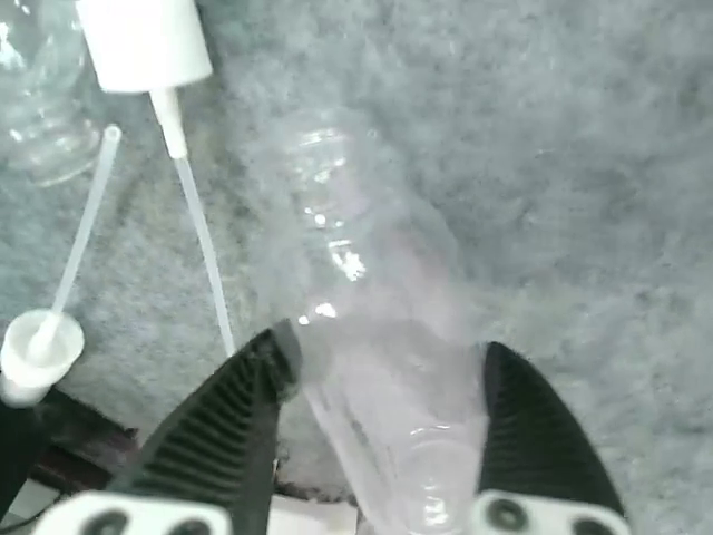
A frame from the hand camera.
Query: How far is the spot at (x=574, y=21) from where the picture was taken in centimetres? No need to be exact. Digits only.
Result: 11
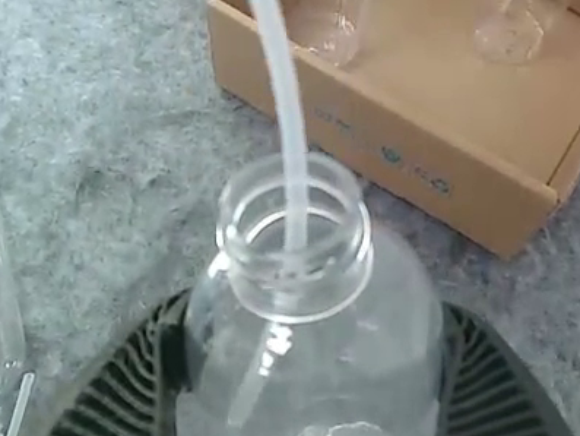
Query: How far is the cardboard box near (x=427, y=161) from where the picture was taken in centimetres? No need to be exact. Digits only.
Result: 25
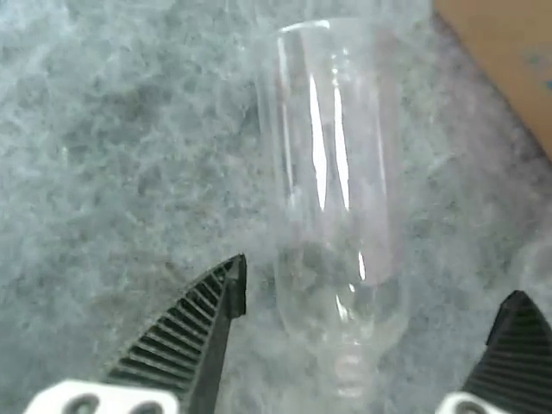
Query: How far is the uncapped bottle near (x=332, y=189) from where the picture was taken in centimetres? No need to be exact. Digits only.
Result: 13
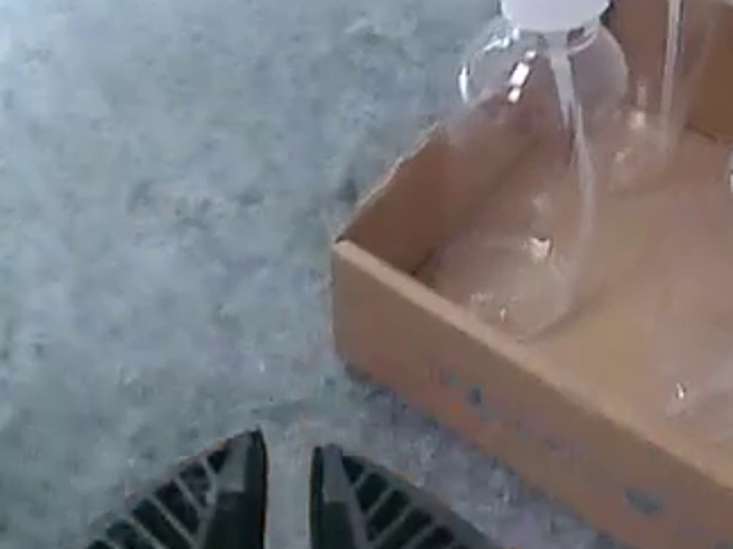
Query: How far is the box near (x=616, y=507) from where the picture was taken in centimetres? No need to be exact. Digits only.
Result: 24
